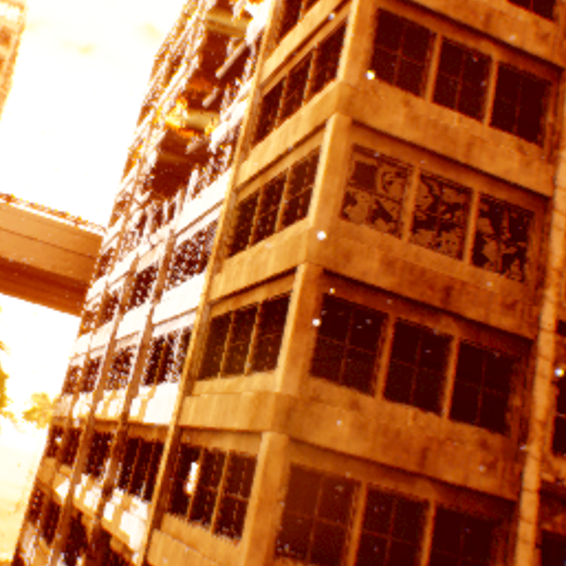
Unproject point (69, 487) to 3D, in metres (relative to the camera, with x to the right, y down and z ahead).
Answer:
(-7.70, 7.29, 24.23)

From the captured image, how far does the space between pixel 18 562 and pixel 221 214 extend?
75.5ft

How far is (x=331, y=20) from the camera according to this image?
51.3ft

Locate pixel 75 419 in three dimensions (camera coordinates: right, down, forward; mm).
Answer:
(-8833, 5749, 28696)

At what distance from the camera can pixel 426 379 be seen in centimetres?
2185

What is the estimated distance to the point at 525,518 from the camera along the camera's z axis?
1375 centimetres

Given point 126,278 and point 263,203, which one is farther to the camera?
point 126,278

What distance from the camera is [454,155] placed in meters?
14.6

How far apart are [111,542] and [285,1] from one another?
1542 centimetres

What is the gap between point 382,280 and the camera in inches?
527

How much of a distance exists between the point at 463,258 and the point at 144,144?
72.7ft

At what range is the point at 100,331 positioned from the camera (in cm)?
2977

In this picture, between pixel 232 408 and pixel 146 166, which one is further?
pixel 146 166

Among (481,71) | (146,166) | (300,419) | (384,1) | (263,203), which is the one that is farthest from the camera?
(146,166)

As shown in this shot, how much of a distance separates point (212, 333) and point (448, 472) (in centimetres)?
604

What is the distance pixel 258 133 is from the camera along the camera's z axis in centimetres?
1816

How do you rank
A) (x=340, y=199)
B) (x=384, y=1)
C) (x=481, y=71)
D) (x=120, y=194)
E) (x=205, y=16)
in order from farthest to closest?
(x=120, y=194), (x=205, y=16), (x=481, y=71), (x=384, y=1), (x=340, y=199)

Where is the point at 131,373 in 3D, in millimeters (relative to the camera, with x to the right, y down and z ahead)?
(-4744, 2747, 21094)

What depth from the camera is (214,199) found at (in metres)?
19.2

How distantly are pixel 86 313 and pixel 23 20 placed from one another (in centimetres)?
4570

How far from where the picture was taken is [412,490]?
13059mm

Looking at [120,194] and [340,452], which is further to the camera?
[120,194]

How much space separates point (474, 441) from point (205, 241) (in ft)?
29.1
